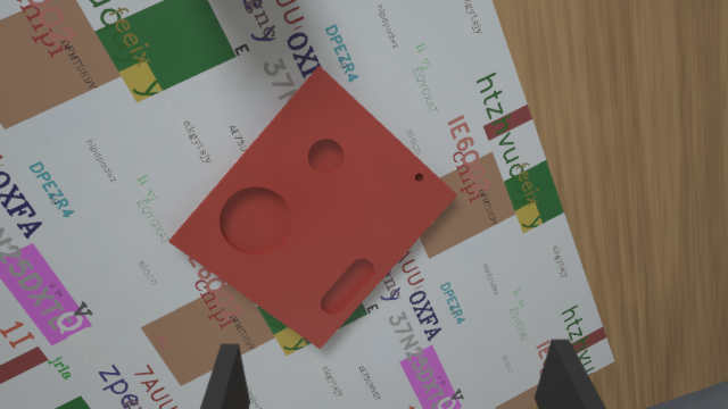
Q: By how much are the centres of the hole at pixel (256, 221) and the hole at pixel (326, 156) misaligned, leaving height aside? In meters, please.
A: 0.055
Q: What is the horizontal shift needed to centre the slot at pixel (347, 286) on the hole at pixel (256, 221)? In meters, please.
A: 0.068
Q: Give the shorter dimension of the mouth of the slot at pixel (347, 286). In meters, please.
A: 0.016
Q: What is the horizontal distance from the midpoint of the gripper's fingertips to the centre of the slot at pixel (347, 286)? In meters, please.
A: 0.041
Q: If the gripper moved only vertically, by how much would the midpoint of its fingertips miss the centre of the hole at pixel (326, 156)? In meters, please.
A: 0.040
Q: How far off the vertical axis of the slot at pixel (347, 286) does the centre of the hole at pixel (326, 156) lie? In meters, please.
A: 0.081
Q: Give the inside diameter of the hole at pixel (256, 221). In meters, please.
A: 0.041
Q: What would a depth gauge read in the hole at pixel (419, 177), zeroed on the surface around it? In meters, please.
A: 0.008
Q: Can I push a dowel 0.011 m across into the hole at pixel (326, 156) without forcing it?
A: Yes
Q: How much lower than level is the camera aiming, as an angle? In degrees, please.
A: 74
